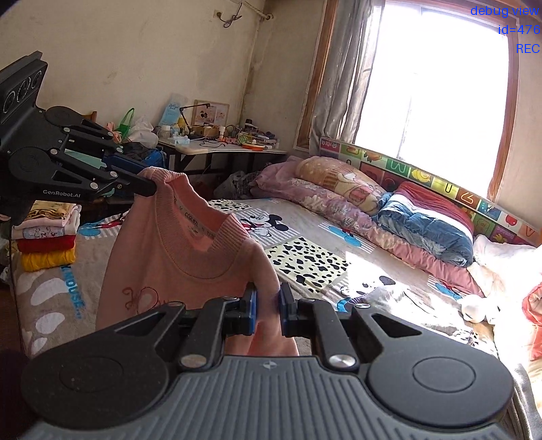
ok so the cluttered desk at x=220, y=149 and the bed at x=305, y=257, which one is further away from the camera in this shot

the cluttered desk

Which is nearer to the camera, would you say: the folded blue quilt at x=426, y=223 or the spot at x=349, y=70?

the folded blue quilt at x=426, y=223

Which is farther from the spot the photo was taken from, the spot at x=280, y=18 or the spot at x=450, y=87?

the spot at x=280, y=18

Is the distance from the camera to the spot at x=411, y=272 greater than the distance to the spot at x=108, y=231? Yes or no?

yes

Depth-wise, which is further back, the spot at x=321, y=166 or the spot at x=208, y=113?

the spot at x=208, y=113

